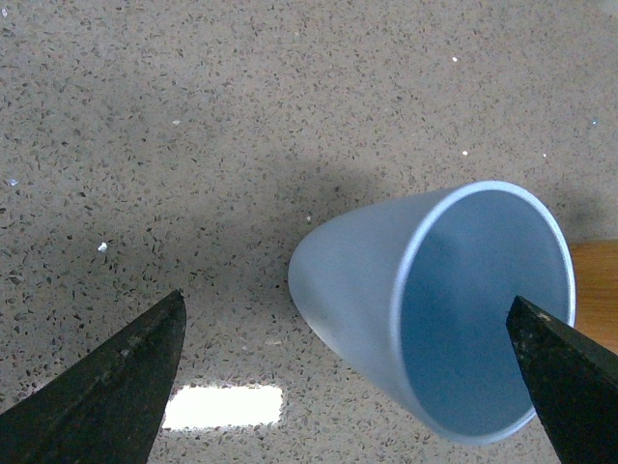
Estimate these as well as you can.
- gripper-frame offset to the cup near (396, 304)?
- Right 11 mm, up 6 mm, back 5 mm.
